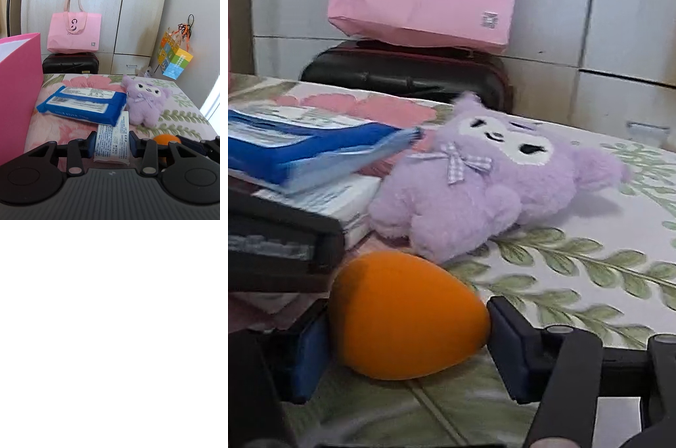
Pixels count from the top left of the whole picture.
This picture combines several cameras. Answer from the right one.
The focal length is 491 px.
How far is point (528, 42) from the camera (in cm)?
91.6
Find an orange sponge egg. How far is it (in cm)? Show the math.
Pixel: (407, 316)
Edge pixels: (333, 325), (480, 300)
Size in pixels = √((480 − 333)² + (325 − 300)²) = 149 px
Actual size ≈ 4.0 cm
Depth = focal length × actual size ÷ size in pixels = 491 × 4.0 ÷ 149 = 13.2 cm
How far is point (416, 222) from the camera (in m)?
0.186
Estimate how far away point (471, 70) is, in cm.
78.9
